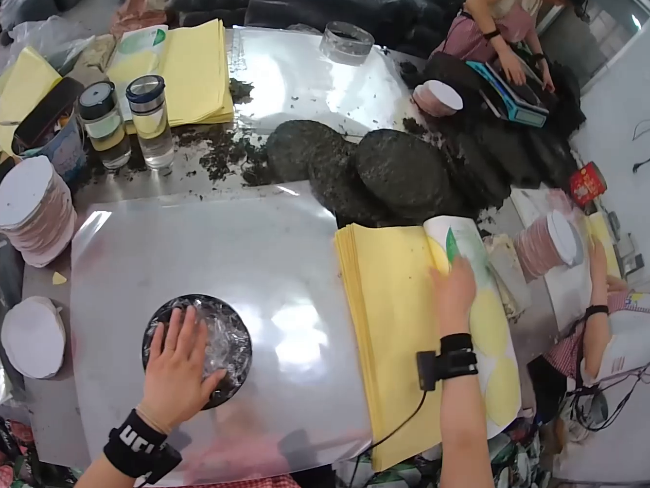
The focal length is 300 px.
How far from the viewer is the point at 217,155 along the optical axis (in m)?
0.581

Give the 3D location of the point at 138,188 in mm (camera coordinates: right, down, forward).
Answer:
(-378, -117, 514)

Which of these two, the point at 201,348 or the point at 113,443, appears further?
the point at 201,348

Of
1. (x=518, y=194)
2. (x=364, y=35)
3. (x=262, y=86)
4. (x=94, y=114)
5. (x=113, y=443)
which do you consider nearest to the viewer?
(x=113, y=443)

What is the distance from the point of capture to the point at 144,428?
26.8 cm

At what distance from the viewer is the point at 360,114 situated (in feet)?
2.450

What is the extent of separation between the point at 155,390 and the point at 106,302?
184 mm

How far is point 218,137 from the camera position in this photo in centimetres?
60.2

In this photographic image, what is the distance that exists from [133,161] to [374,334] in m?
0.596

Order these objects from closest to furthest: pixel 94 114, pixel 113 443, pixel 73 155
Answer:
1. pixel 113 443
2. pixel 94 114
3. pixel 73 155

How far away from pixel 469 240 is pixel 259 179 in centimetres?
48.6

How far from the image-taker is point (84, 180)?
1.575 ft

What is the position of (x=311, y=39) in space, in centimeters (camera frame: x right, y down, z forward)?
(-4.0, -72.3, 87.2)

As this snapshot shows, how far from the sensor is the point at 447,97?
2.635 ft

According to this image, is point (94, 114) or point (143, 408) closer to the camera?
point (143, 408)

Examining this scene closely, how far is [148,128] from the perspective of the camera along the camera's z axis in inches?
15.61

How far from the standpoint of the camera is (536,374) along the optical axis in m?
1.278

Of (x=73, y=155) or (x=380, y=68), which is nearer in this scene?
(x=73, y=155)

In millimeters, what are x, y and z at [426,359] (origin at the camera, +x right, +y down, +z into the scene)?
(170, 190, 450)

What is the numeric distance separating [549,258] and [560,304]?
0.269 meters

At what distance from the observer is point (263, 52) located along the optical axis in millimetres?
758

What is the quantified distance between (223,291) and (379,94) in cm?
71.1

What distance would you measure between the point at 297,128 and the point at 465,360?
0.588 meters
